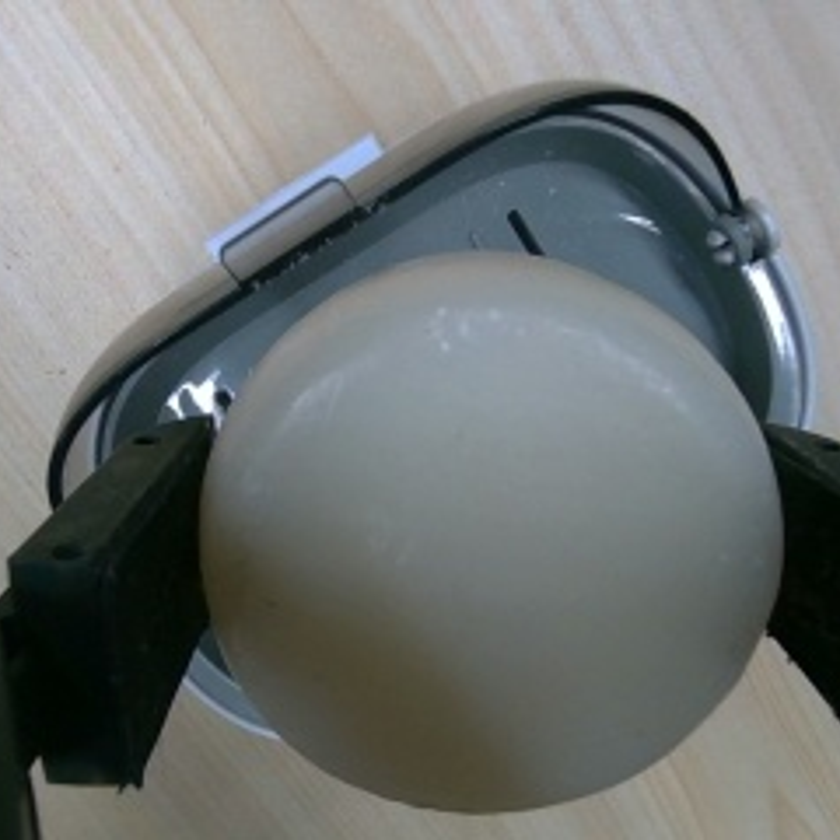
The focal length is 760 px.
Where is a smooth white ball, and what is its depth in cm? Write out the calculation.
Position in the image: (495, 502)
Opposite edges: (204, 533), (778, 533)
Size in the image = 778 - 204 = 574 px
Real size ≈ 6.3 cm
Depth = focal length · real size / size in the image = 760 · 6.3 / 574 = 8.3 cm
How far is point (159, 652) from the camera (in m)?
0.076
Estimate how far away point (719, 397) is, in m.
0.079
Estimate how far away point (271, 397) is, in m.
0.079
